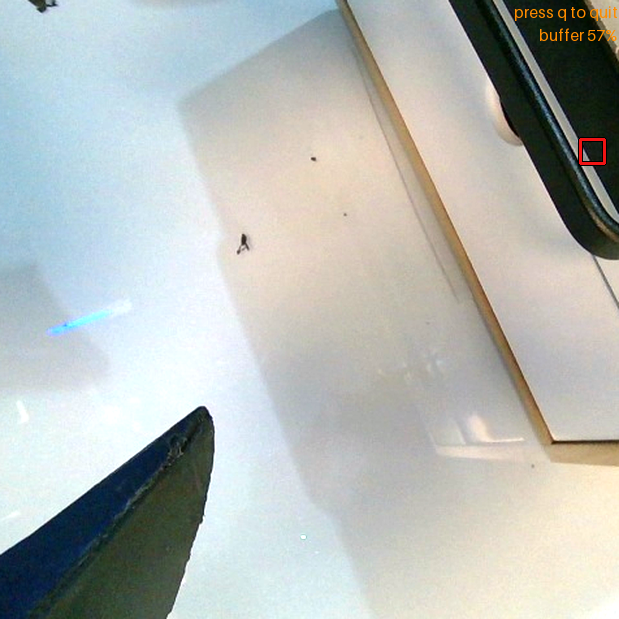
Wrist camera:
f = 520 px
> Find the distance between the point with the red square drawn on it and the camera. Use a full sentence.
The distance from the camera to the point with the red square drawn on it is 17.2 cm.
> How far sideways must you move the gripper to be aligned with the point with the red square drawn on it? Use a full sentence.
Taken left-right from the claw, the point with the red square drawn on it is located 6.1 cm to the right.
